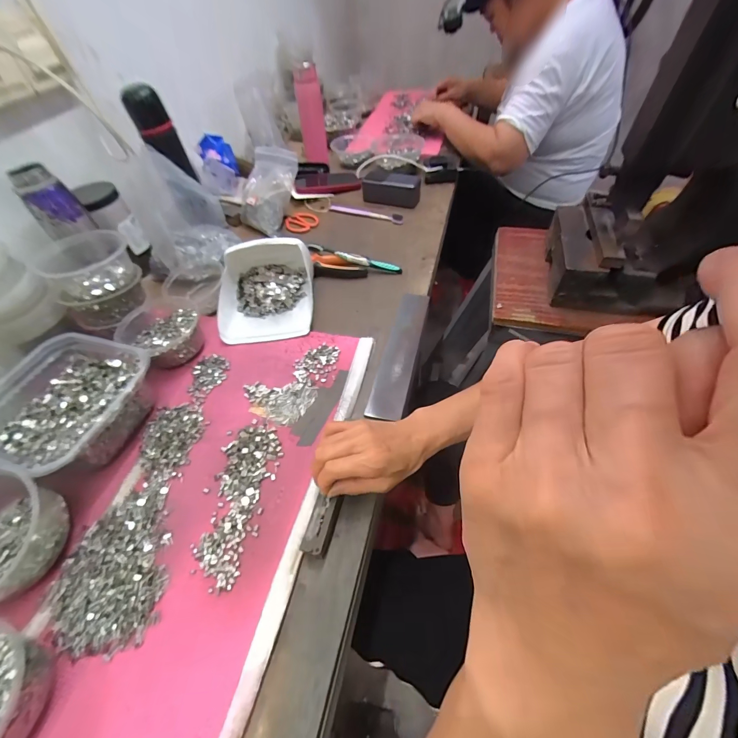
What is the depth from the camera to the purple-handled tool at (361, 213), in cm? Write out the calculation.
Edges: (330, 206), (403, 220)
Actual span parallel to the image plane ~ 17.0 cm
Apparent span = sqrt((403 - 330)**2 + (220 - 206)**2) = 74 px
Focal length ~ 330 px
Depth = focal length * actual span / apparent span = 330 * 17.0 / 74 = 75.8 cm
